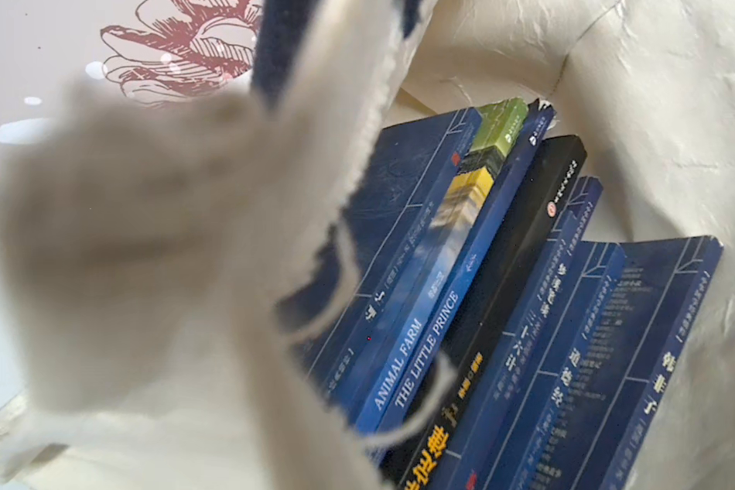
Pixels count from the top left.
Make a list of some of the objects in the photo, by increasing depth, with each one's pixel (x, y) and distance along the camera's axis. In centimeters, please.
blue paperback book: [412, 336]; 20.1 cm
dark blue book: [405, 300]; 20.8 cm

